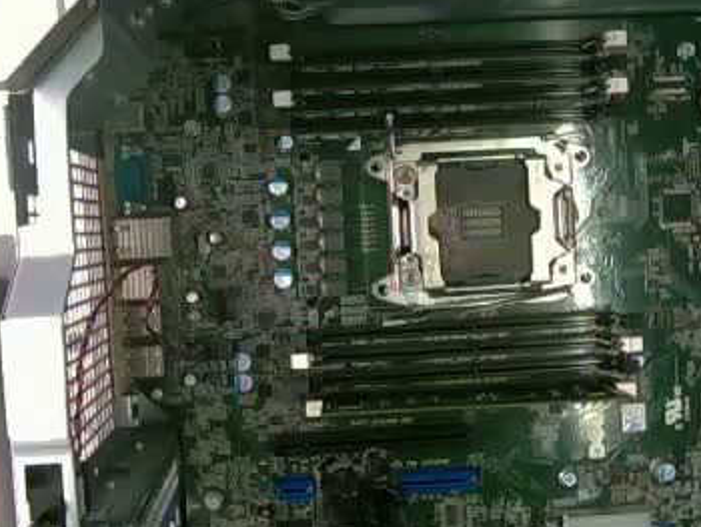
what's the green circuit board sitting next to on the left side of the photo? a pale metal case frame
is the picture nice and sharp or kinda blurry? kinda blurry
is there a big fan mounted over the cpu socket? no, there isn't
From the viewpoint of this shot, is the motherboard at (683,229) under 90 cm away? Yes.
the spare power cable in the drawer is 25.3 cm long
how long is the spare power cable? 25.3 cm
